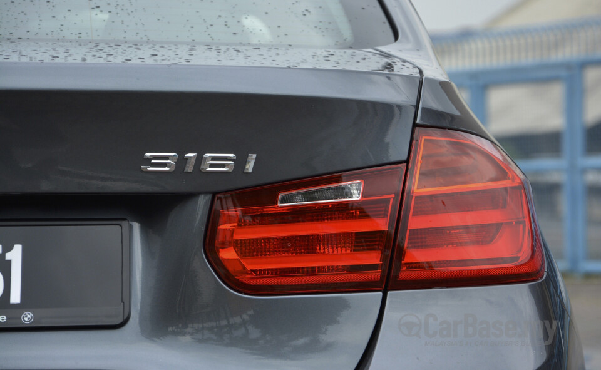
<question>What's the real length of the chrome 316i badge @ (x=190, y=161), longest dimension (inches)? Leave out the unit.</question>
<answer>5.6</answer>
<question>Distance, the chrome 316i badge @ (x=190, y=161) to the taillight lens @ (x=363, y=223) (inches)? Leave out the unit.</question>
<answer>9.2</answer>
